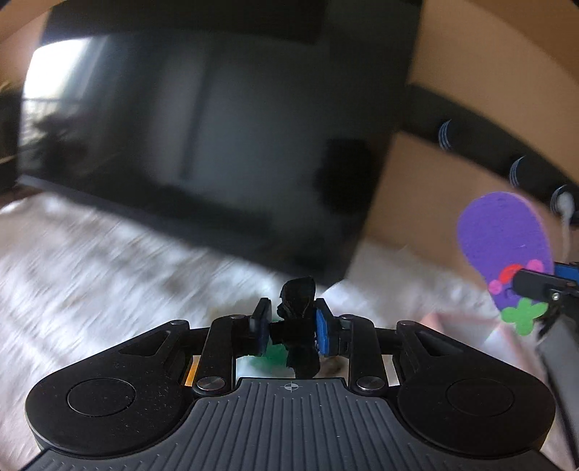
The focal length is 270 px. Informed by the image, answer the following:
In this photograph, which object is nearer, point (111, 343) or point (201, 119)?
point (111, 343)

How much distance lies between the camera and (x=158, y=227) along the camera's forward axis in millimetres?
355

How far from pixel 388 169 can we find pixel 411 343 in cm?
36.9

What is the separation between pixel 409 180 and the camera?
1.307 feet

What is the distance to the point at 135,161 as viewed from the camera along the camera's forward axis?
32.5 centimetres

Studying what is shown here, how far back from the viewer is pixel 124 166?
0.330 m

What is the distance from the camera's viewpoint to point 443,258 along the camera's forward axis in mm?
441

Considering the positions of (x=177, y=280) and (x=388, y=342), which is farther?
(x=177, y=280)

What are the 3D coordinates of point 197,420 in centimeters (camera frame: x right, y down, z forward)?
(-2.1, 3.9, 4.6)

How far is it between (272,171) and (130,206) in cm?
22.7

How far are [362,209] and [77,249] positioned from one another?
40.9 cm

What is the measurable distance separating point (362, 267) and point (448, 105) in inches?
11.39

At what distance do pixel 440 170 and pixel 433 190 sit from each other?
3.4cm

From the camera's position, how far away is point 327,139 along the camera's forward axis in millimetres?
278

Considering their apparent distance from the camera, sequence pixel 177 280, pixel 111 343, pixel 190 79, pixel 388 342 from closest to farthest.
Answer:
pixel 388 342 < pixel 111 343 < pixel 190 79 < pixel 177 280

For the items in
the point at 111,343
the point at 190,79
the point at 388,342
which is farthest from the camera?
the point at 190,79

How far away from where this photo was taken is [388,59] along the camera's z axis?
234 mm

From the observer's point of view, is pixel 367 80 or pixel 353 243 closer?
pixel 367 80

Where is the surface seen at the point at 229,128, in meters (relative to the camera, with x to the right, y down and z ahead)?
(-0.074, -0.129, 0.290)

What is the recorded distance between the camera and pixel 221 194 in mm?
321

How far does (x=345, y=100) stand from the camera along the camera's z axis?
26.0 centimetres

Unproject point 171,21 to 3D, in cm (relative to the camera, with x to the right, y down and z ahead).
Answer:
(-16.0, -28.6, 24.2)

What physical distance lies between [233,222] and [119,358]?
276 mm
